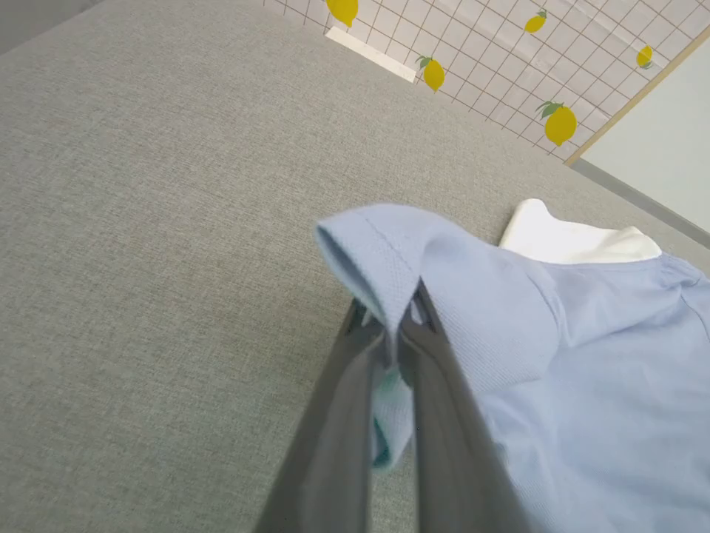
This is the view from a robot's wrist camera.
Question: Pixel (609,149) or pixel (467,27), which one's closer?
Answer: pixel (467,27)

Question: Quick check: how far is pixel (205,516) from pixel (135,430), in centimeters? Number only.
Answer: 4.6

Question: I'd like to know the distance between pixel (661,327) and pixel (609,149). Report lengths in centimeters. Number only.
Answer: 96.1

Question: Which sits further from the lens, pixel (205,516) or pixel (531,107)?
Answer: pixel (531,107)

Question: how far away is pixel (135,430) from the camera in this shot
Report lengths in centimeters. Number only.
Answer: 15.8

